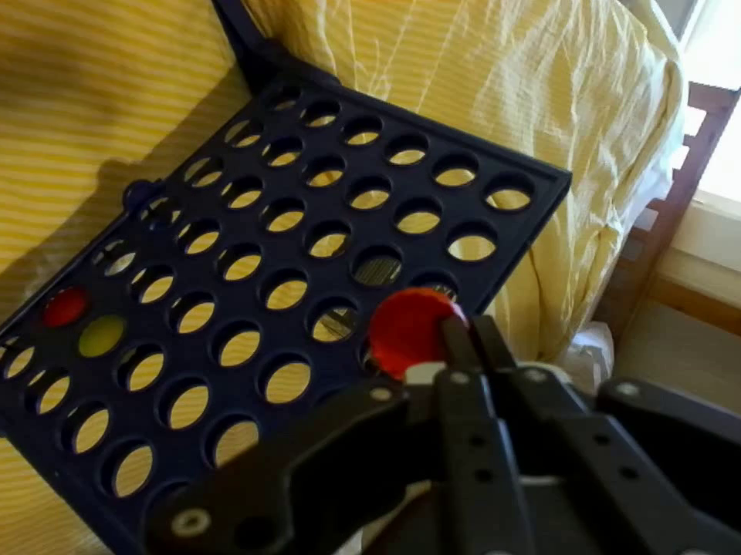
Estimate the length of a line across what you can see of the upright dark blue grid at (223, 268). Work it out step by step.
Physical span ≈ 25.8 cm
Opposite edges: (20, 452), (401, 109)
Span in pixels = √((401 - 20)² + (452 - 109)²) = 513 px
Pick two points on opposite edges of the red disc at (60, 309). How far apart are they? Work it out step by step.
Physical span ≈ 2.5 cm
Opposite edges: (42, 317), (86, 298)
Span in pixels = √((86 - 42)² + (317 - 298)²) = 48 px
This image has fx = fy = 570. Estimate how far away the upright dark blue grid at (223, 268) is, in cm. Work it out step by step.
Distance from the camera = focal length × physical span / span in pixels = 570 × 25.8 / 513 = 28.7 cm
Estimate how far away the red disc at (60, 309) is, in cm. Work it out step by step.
Distance from the camera = focal length × physical span / span in pixels = 570 × 2.5 / 48 = 29.7 cm
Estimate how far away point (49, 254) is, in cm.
33.2
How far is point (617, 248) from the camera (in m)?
1.443
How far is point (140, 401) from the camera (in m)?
0.258
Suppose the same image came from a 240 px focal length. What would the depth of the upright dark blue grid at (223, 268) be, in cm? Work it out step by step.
Distance from the camera = focal length × physical span / span in pixels = 240 × 25.8 / 513 = 12.1 cm
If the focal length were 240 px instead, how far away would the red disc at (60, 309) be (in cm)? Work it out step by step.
Distance from the camera = focal length × physical span / span in pixels = 240 × 2.5 / 48 = 12.5 cm
